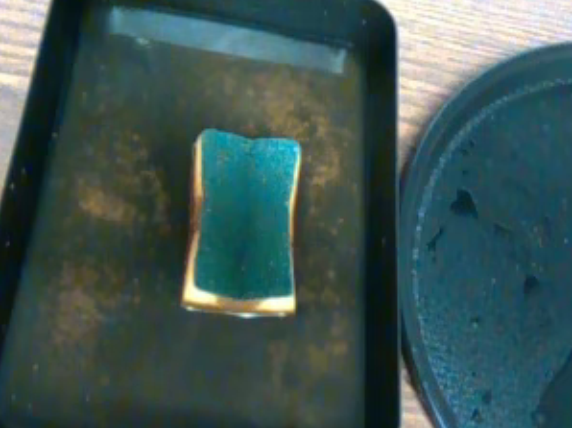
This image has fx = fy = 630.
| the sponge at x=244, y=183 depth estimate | 12.2 in. |
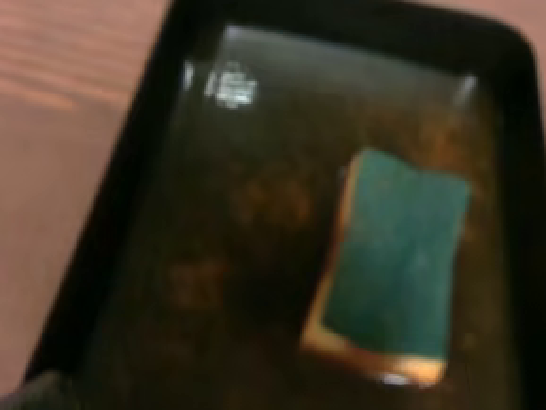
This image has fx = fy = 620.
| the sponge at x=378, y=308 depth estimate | 9.1 in. |
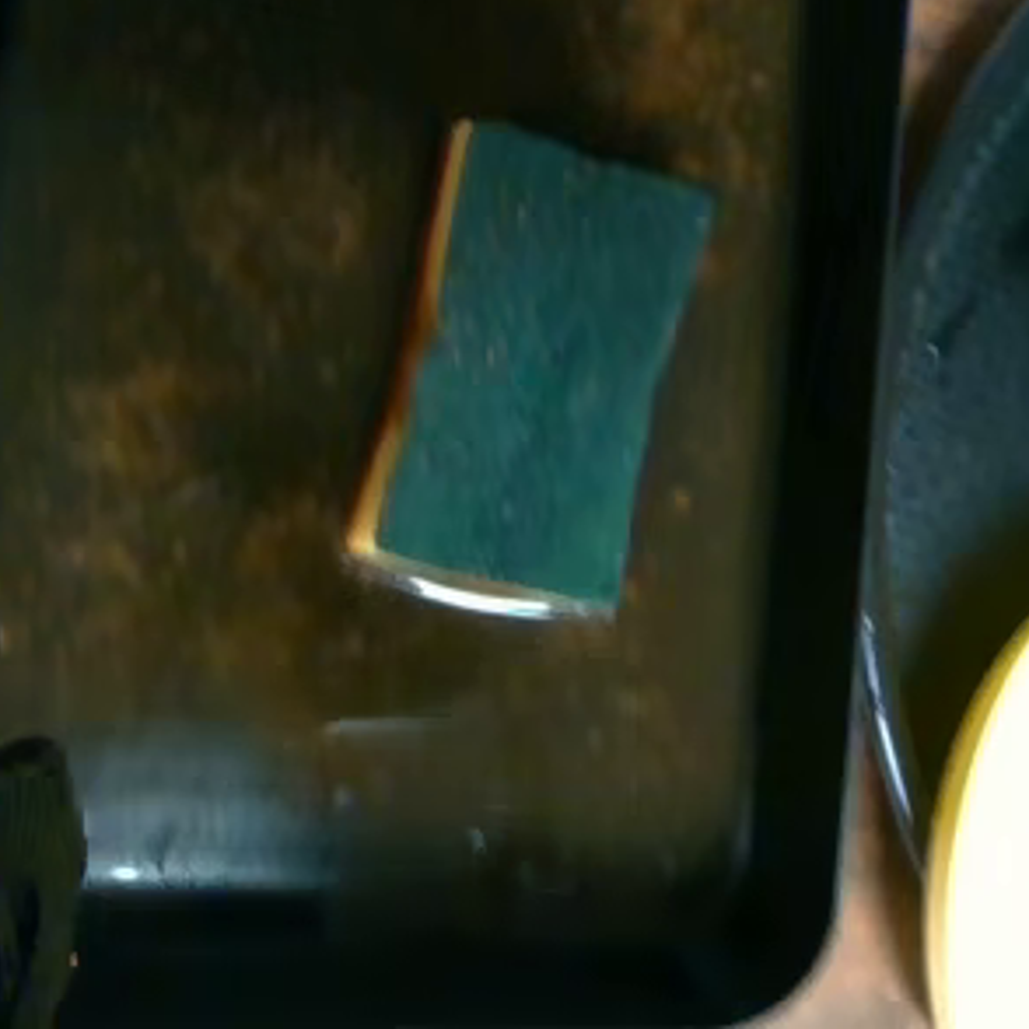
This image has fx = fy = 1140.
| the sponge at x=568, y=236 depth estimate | 8.8 in. |
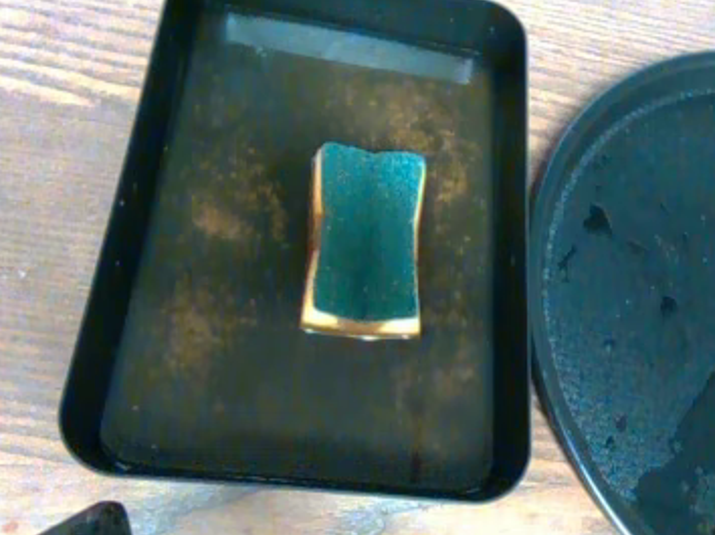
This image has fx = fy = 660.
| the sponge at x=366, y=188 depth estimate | 12.3 in. |
